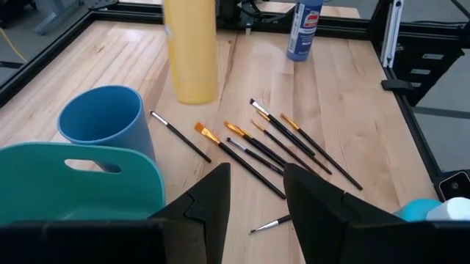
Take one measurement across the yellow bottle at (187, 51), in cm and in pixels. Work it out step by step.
Actual size ≈ 4.6 cm
Edges: (169, 52), (216, 50)
Size in pixels = √((216 − 169)² + (52 − 50)²) = 47 px
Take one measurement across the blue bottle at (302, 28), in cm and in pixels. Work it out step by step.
Actual size ≈ 4.7 cm
Edges: (292, 26), (314, 32)
Size in pixels = √((314 − 292)² + (32 − 26)²) = 23 px
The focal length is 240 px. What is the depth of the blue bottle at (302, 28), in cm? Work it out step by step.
Depth = focal length × actual size ÷ size in pixels = 240 × 4.7 ÷ 23 = 49.0 cm
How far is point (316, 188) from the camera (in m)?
0.077
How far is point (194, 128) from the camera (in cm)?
39.8
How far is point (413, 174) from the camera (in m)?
0.350
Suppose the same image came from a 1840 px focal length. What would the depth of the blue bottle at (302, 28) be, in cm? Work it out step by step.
Depth = focal length × actual size ÷ size in pixels = 1840 × 4.7 ÷ 23 = 376.0 cm
